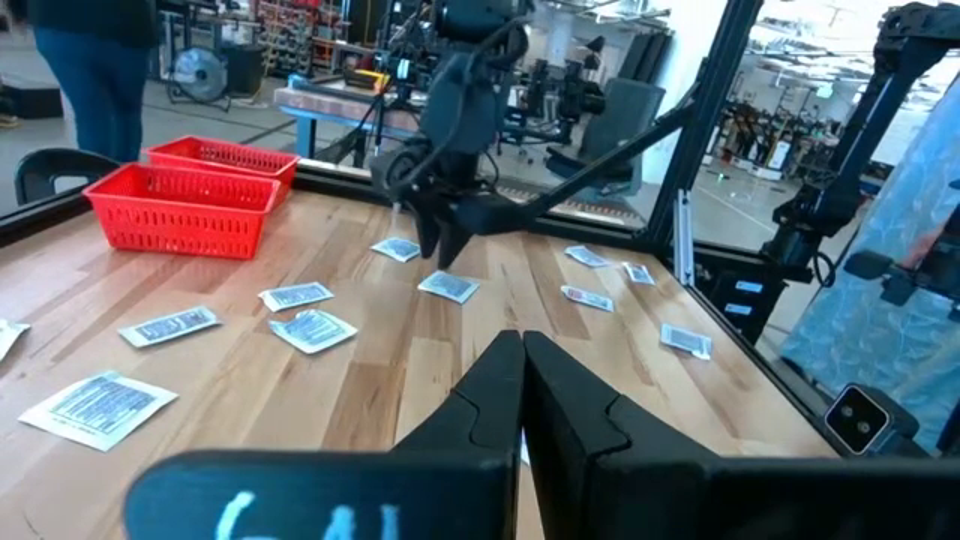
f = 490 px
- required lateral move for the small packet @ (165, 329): Left
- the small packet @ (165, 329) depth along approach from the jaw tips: 9.4 inches
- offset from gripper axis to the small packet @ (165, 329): Left: 10.1 inches, then down: 4.4 inches
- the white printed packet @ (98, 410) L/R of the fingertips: Left
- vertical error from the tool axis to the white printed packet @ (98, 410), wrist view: Down: 4.8 inches
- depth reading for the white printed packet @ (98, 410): 11.5 inches
